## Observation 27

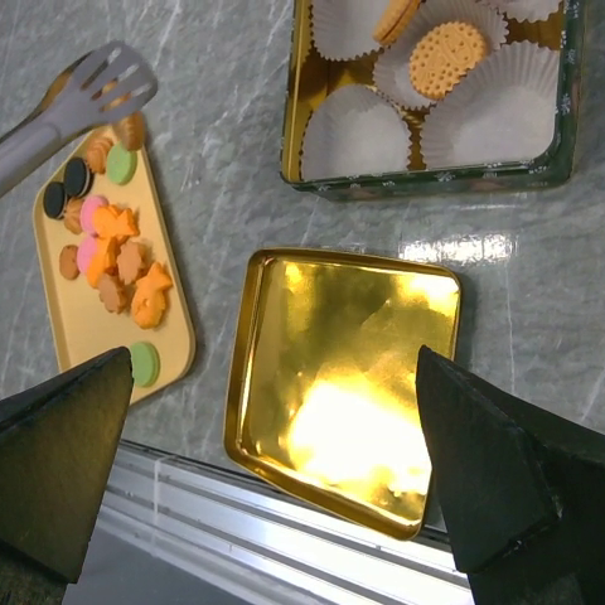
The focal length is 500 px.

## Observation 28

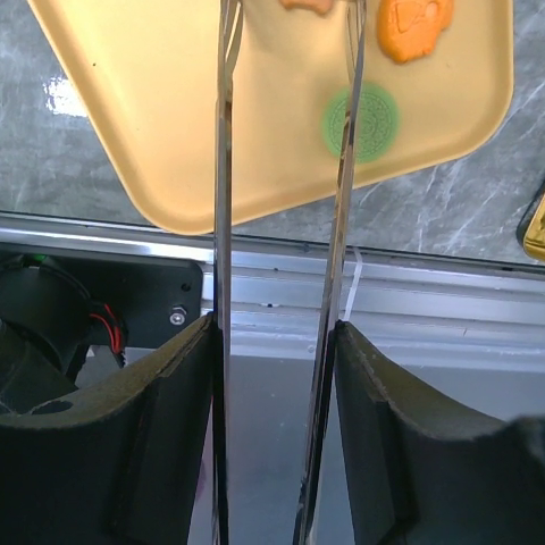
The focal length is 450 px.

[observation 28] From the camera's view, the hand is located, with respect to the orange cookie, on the left.
